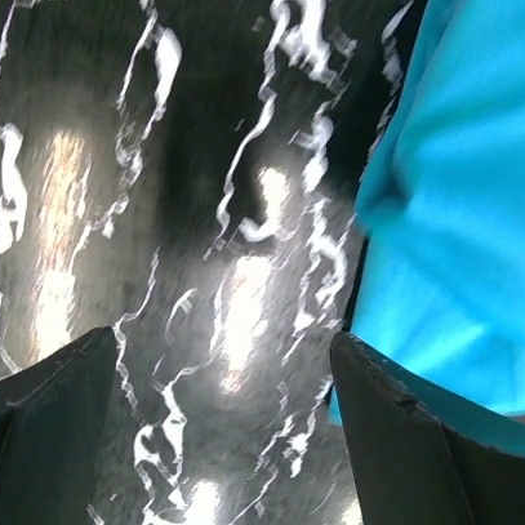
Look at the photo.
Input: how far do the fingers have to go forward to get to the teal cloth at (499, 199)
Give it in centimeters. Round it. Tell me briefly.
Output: 5 cm or so.
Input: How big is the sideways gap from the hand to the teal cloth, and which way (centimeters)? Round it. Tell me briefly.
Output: Roughly 9 cm to the right.
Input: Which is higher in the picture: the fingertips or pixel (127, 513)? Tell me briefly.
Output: In the picture, the fingertips appear higher than pixel (127, 513).
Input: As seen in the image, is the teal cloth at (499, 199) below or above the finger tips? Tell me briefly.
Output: In the image, the teal cloth at (499, 199) is above the finger tips.
